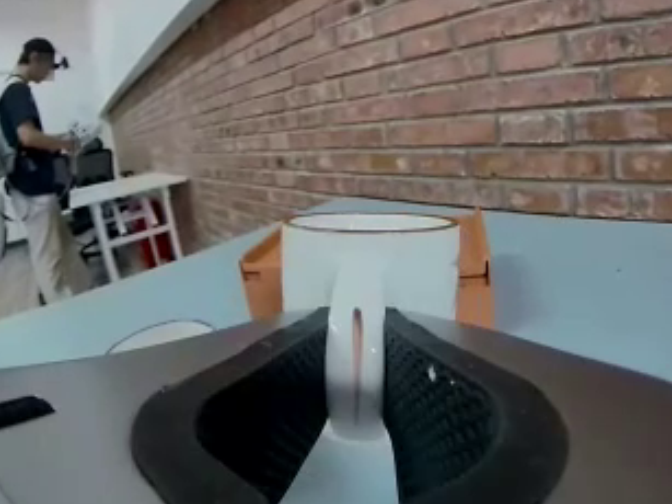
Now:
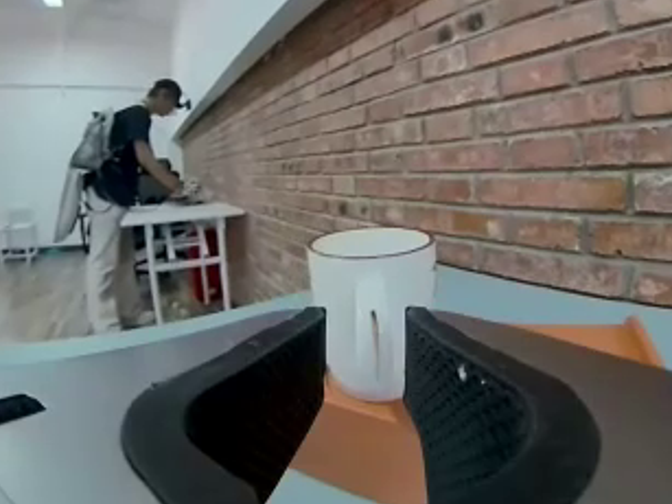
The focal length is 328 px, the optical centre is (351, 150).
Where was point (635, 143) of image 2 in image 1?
[500, 93]
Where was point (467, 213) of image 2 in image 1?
[381, 154]
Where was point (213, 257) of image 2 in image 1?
[161, 226]
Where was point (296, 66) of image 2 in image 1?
[224, 36]
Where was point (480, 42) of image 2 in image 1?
[383, 15]
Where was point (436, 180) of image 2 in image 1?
[355, 130]
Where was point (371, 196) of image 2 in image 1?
[303, 148]
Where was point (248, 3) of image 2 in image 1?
out of view
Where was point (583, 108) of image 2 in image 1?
[461, 67]
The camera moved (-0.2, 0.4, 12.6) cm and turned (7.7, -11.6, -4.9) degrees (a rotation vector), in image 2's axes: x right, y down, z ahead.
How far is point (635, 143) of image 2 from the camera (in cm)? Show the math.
Same point in image 1: (500, 93)
Lens distortion: too large to triangulate
Depth: about 33.0 cm
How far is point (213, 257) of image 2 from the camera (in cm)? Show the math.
Same point in image 1: (161, 226)
Lens distortion: too large to triangulate
Depth: about 160.2 cm
